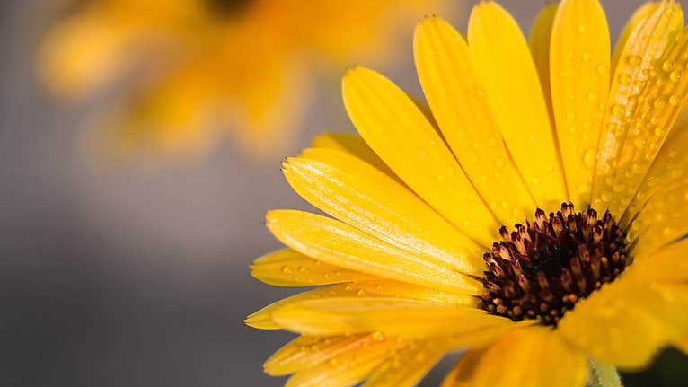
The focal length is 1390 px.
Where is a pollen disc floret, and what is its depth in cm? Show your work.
Location: (551, 263)
Edge pixels: (481, 297), (621, 231)
Size in pixels = √((621 − 481)² + (297 − 231)²) = 155 px
Actual size ≈ 1.7 cm
Distance from the camera = focal length × actual size ÷ size in pixels = 1390 × 1.7 ÷ 155 = 15.2 cm
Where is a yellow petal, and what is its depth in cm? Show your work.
Location: (383, 317)
Edge pixels: (272, 315), (509, 321)
Size in pixels = √((509 − 272)² + (321 − 315)²) = 237 px
Actual size ≈ 2.1 cm
Distance from the camera = focal length × actual size ÷ size in pixels = 1390 × 2.1 ÷ 237 = 12.3 cm
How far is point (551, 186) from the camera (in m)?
0.154
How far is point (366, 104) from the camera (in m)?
0.142
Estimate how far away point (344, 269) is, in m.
0.138
